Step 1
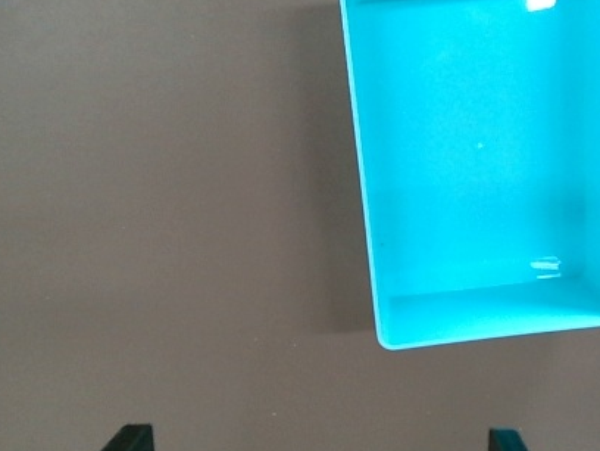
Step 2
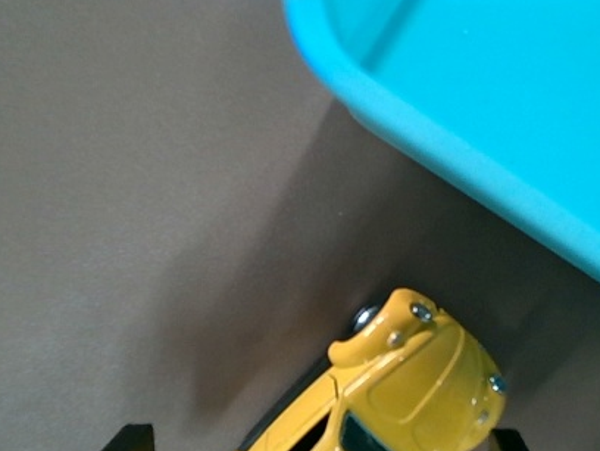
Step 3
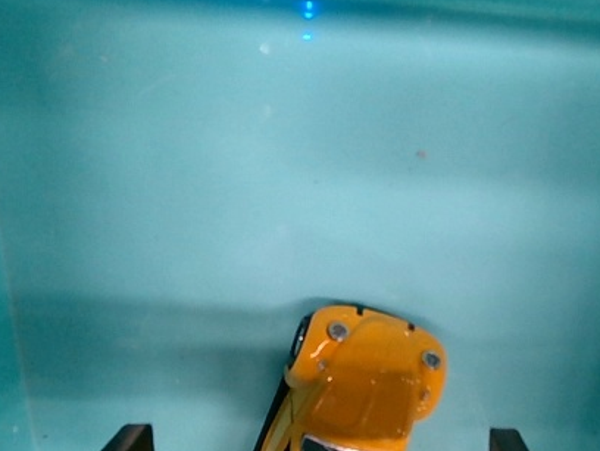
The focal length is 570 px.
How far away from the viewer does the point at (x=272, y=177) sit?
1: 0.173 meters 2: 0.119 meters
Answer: 1
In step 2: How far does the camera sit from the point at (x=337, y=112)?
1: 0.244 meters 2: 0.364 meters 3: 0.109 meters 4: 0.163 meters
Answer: 4
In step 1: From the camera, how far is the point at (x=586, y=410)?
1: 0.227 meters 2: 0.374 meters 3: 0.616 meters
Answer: 3
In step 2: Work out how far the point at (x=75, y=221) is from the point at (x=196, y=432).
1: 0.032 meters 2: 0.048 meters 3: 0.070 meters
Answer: 3
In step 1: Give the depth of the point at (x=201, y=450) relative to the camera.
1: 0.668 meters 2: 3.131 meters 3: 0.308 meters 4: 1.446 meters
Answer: 1
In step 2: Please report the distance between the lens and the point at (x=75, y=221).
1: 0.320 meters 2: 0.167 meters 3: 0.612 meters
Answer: 2
